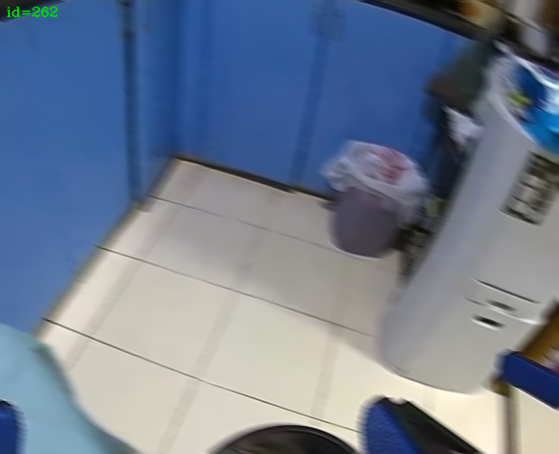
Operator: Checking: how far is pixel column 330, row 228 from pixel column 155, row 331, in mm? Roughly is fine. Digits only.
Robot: 721
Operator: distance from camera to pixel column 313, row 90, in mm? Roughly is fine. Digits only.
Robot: 1299
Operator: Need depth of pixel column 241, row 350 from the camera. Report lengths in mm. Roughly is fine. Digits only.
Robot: 992
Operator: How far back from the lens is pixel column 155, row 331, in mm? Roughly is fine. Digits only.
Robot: 975
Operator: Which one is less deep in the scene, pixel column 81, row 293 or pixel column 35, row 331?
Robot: pixel column 35, row 331
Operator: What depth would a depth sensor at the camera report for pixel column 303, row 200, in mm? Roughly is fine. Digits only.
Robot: 1544
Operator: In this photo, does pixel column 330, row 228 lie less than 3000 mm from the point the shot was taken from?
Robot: Yes
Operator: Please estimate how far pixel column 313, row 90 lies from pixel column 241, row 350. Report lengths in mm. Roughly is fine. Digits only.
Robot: 828
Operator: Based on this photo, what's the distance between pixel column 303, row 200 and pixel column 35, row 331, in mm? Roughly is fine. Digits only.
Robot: 1018
